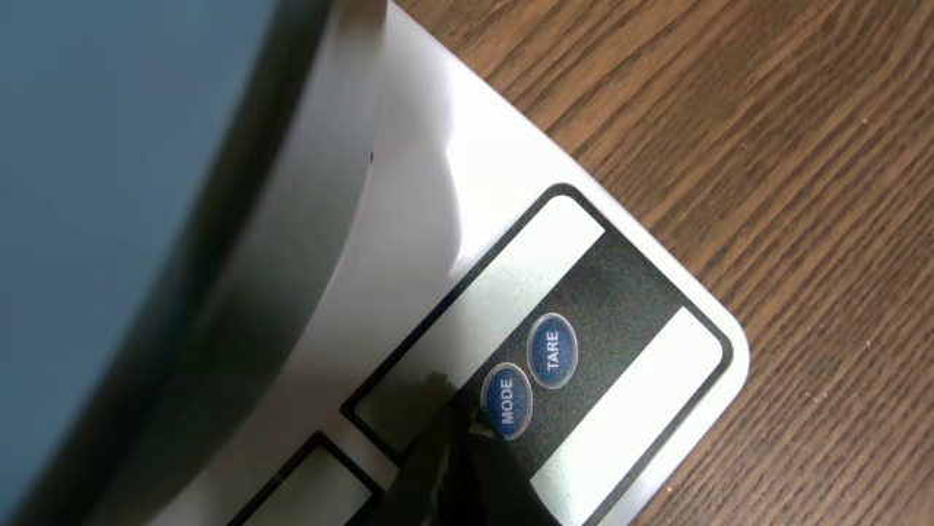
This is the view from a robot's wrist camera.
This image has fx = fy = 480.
What's the blue button seen at (552,338)'s width (cm)?
1.1
Longest visible extent of the blue button seen at (552,338) (cm)?
1.6
What is the distance between the blue button seen at (552,338) and the white scale seen at (507,285), measured point to point (cm)?
1.5
